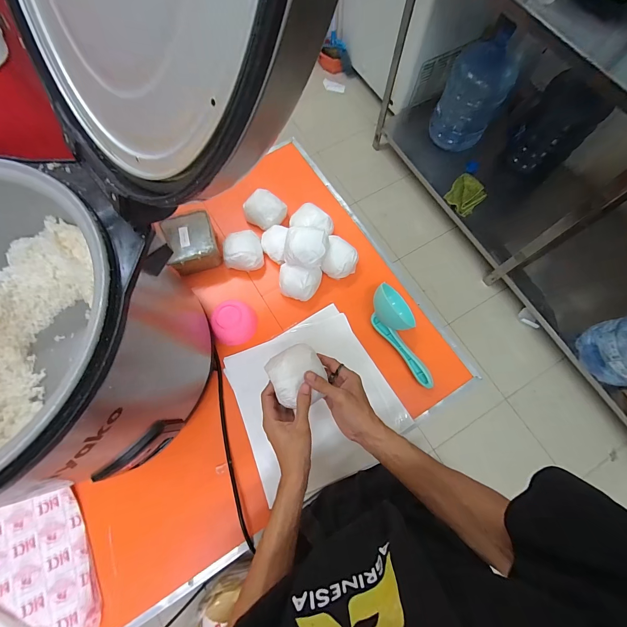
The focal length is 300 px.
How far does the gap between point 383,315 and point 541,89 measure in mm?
1382

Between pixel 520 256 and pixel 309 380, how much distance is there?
1.152 m

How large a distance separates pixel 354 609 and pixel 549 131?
1723 millimetres

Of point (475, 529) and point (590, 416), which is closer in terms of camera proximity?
point (475, 529)

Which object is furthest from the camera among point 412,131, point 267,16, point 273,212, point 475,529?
point 412,131

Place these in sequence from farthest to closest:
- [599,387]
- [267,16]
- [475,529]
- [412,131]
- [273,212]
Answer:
1. [412,131]
2. [599,387]
3. [273,212]
4. [475,529]
5. [267,16]

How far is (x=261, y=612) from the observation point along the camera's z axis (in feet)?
0.943

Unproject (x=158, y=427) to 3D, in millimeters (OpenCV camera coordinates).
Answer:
(-214, 158, 419)

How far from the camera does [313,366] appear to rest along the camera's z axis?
427 millimetres

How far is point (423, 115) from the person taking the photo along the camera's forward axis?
1.588 meters

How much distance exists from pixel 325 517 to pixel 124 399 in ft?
1.103

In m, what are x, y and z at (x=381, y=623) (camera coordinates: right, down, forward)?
(0.054, 0.247, 0.242)

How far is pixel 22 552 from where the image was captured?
48.6cm

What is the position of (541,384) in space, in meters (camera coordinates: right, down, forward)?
(1.026, 0.318, 1.362)

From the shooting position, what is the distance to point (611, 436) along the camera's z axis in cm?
121.5

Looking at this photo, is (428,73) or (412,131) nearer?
(428,73)

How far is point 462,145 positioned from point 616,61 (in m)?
0.639

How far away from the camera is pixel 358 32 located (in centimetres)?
159.4

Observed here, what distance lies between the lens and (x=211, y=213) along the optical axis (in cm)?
68.8

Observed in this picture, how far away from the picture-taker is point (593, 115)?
1.135 meters

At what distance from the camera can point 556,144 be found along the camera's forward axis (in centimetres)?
128.3

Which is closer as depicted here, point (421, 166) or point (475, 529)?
point (475, 529)

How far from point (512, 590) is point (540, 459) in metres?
1.245
